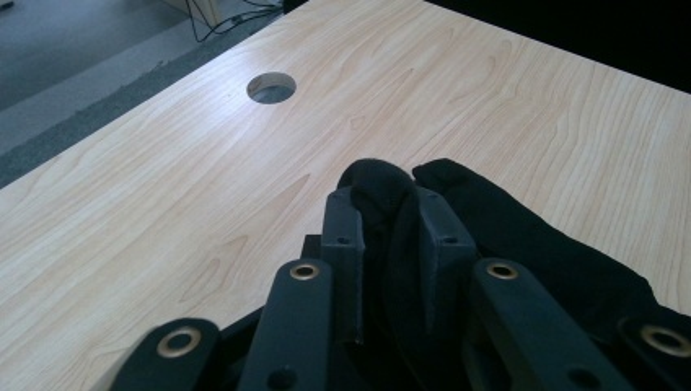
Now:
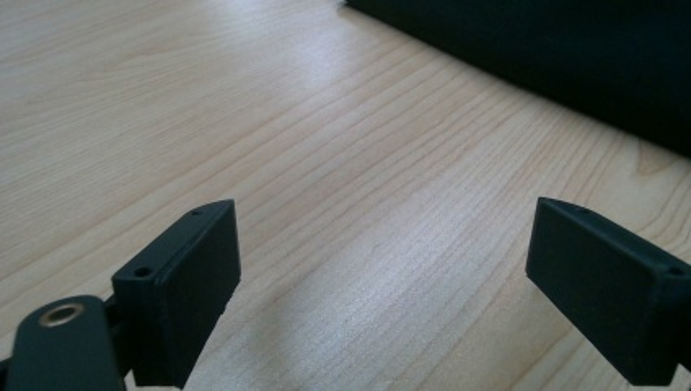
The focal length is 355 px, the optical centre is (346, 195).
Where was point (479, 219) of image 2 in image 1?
out of view
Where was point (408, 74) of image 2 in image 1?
out of view
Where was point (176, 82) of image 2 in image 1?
out of view
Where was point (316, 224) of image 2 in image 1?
out of view
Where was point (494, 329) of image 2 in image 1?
out of view
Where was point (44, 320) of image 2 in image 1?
on the gripper
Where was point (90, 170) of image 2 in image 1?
out of view
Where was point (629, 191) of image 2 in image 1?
out of view
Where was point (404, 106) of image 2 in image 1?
out of view
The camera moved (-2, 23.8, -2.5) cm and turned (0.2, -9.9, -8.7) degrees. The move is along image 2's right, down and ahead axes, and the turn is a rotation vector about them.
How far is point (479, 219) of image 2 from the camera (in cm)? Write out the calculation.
Same point in image 1: out of view, so can't triangulate
Estimated depth ≈ 13.5 cm
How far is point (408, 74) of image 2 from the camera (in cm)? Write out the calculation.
Same point in image 1: out of view, so can't triangulate
Estimated depth ≈ 18.7 cm
